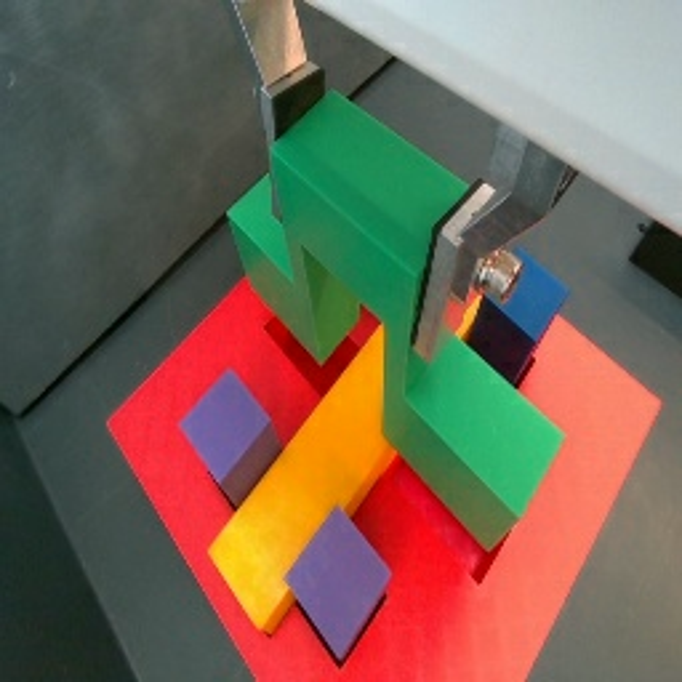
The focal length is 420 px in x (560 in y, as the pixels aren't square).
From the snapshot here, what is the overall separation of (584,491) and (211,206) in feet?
1.029

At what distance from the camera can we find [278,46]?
0.466 feet

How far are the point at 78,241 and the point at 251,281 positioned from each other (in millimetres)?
162

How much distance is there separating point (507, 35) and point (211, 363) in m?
0.225

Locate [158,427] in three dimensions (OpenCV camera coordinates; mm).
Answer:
(-102, 37, 243)

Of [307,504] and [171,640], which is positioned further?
[171,640]

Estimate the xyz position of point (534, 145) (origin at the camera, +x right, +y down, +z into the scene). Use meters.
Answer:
(0.041, -0.031, 0.085)

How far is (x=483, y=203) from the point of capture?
11.3 cm

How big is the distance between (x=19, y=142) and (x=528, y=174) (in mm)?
339

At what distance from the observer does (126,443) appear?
0.241 m

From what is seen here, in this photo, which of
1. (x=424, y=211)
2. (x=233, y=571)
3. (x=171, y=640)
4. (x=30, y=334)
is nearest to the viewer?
(x=424, y=211)

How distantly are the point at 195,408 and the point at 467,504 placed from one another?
123 mm

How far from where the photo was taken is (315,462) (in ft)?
0.663

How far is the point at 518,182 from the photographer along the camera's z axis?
9.2 centimetres

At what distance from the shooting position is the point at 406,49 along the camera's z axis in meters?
0.074

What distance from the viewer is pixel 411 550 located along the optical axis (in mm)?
212

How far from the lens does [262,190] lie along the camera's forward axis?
0.222 metres

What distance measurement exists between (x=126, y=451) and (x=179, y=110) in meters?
0.215

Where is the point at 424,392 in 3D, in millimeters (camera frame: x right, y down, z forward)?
(37, 15, 170)

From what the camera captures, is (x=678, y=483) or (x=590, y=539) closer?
(x=590, y=539)

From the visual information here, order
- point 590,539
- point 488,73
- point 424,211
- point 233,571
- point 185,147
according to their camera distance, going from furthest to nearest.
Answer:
point 185,147 > point 590,539 > point 233,571 > point 424,211 > point 488,73

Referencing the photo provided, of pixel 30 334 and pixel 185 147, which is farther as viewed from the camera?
pixel 185 147

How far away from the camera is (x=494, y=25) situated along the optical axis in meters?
0.062
